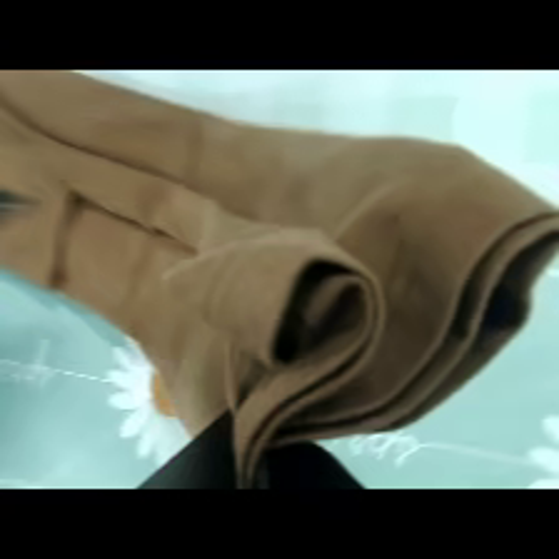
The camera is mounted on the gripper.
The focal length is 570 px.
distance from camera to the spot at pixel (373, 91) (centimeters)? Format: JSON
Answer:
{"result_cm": 35.6}
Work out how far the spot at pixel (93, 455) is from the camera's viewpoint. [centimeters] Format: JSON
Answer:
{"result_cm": 49.2}
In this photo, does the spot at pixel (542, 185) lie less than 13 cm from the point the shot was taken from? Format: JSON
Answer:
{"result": false}
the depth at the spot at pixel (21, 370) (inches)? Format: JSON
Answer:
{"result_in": 20.4}
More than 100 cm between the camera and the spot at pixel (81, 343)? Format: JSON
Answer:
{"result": false}
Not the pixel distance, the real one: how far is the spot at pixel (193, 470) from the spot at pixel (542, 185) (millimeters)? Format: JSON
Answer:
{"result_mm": 279}
